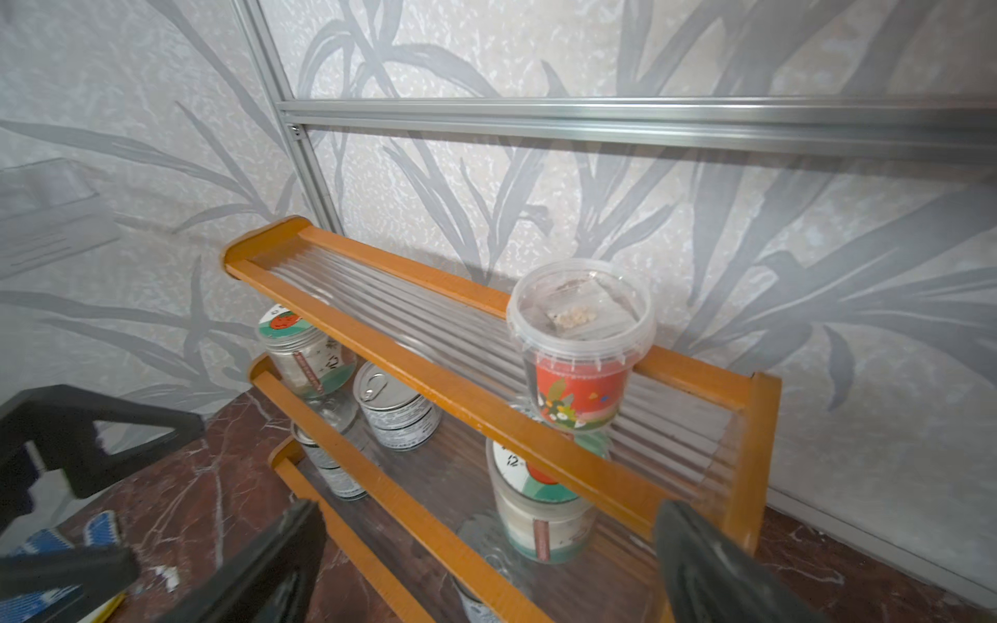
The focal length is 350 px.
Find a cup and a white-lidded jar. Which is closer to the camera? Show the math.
Cup: at (579, 314), depth ≈ 16.5 cm
White-lidded jar: at (317, 364), depth ≈ 39.0 cm
Compare the depths: 16.5 < 39.0
Closer: cup
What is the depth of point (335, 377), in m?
0.41
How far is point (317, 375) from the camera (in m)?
0.40
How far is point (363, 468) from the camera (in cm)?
33.6
